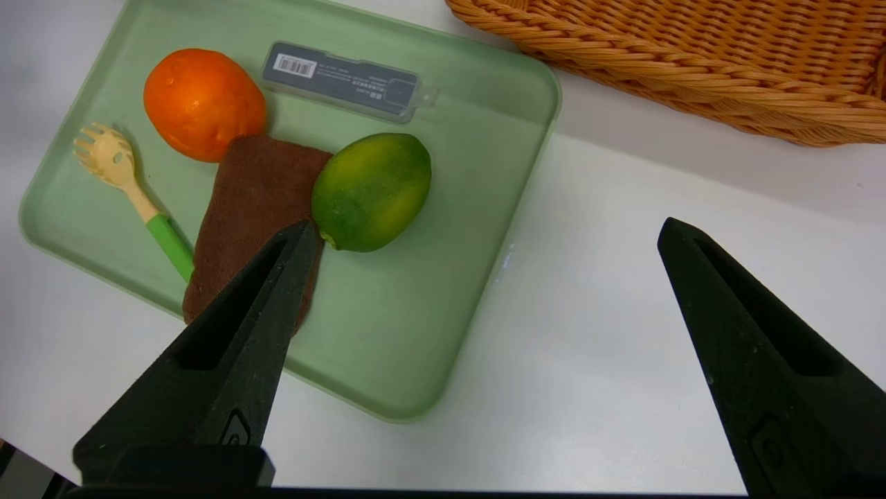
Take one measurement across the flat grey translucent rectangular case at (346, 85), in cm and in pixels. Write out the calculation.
Real size: about 3.7 cm
Opposite edges: (341, 107), (353, 59)
Apparent size = sqrt((353 - 341)^2 + (107 - 59)^2) = 49 px
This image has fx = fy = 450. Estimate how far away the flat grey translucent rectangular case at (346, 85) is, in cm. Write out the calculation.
Depth = focal length * real size / apparent size = 450 * 3.7 / 49 = 34.0 cm
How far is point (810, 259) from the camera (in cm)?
28.1
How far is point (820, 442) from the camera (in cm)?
6.3
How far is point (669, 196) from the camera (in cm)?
30.2
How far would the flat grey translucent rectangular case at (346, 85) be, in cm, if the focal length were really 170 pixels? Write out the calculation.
Depth = focal length * real size / apparent size = 170 * 3.7 / 49 = 12.8 cm
